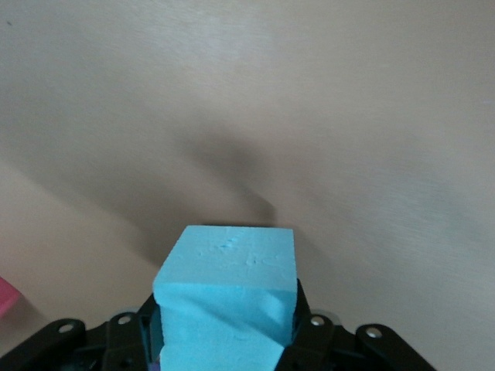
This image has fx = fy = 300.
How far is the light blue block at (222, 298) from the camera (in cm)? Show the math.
Actual span ≈ 5.9 cm
Edge pixels: (155, 298), (295, 298)
Span in pixels = 295 − 155 = 140 px
Distance = focal length × actual span ÷ span in pixels = 300 × 5.9 ÷ 140 = 12.6 cm
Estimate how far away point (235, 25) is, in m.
0.16
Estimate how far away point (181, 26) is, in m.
0.16
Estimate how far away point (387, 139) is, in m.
0.17
